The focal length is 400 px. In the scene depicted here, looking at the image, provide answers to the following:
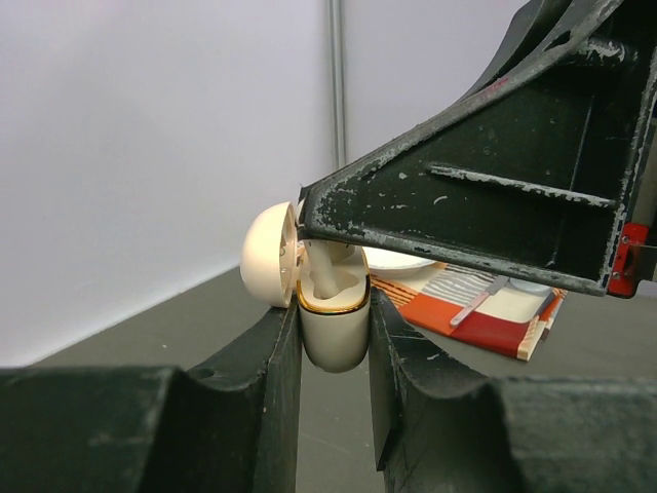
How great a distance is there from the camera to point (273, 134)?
852 mm

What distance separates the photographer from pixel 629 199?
0.101 m

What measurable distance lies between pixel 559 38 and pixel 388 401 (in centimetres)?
10.4

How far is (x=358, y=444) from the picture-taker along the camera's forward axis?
0.420 metres

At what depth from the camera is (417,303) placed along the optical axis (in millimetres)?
652

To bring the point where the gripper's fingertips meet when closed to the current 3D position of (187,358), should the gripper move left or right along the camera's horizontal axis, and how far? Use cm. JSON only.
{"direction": "left", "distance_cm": 20.5}

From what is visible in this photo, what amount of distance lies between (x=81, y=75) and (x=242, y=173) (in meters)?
0.321

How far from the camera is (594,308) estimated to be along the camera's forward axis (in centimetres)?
62.4

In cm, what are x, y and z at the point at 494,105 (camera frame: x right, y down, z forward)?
(4.3, -3.8, 10.6)

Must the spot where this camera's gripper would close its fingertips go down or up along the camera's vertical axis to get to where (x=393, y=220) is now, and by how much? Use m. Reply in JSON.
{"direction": "up", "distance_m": 0.026}

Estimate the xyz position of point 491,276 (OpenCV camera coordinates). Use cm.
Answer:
(28.4, 5.3, 72.1)

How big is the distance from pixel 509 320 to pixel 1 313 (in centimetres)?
72.4

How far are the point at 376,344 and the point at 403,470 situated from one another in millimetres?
37

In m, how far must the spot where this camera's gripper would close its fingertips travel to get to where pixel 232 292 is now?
0.603

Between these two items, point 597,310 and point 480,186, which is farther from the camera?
point 597,310

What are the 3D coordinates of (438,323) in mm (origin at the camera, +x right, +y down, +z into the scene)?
(157, 114, 601)

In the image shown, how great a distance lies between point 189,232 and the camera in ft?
2.452

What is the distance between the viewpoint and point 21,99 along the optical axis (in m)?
0.512

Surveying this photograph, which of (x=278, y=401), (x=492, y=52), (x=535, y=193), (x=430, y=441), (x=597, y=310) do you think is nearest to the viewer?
(x=430, y=441)

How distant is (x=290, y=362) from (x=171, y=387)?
0.061 metres

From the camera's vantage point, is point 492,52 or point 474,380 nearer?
point 474,380

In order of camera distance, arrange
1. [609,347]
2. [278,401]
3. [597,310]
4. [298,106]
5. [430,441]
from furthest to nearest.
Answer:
1. [298,106]
2. [597,310]
3. [609,347]
4. [278,401]
5. [430,441]

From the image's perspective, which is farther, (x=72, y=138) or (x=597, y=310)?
(x=597, y=310)

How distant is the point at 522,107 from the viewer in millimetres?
108

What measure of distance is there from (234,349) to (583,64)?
4.47 inches

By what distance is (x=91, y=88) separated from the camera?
0.571 m

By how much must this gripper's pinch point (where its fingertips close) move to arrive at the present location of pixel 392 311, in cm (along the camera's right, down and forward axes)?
(1.6, 0.0, -3.0)
